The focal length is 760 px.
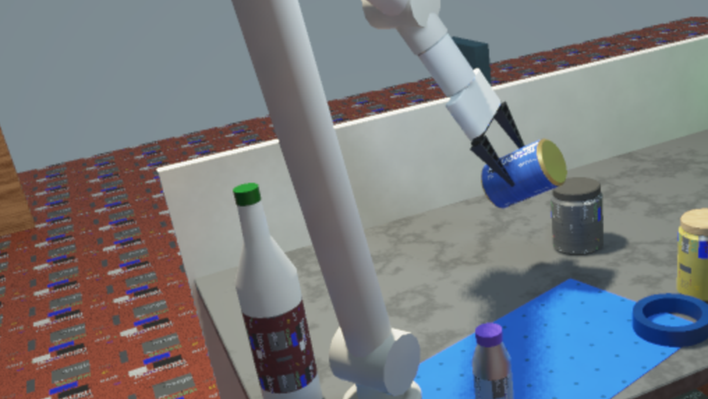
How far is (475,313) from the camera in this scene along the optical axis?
112.8 centimetres

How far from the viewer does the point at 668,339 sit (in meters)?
0.964

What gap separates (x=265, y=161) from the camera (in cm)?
138.5

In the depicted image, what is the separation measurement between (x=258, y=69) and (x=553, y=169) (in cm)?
54.5

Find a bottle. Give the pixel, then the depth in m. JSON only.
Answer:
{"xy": [273, 315], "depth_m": 0.902}

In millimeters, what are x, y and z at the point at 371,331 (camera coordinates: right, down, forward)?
(19, 147, 839)

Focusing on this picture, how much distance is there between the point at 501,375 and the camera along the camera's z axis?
831mm

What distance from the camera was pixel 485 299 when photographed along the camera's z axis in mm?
1163

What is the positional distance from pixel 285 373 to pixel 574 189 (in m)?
0.584

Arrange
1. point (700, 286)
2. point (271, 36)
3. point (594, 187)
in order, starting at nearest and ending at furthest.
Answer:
point (271, 36) < point (700, 286) < point (594, 187)

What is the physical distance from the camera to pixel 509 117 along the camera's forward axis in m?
1.159

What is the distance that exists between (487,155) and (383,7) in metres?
0.249

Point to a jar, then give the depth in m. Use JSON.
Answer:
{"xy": [704, 254], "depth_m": 1.026}

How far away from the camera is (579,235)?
1.232 m

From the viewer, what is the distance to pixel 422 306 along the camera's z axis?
117.3 centimetres

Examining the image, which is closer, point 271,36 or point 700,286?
point 271,36

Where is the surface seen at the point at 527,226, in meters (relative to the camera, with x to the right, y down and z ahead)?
(0.320, 0.050, 1.390)

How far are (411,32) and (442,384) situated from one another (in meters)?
0.474

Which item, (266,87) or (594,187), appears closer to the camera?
(266,87)
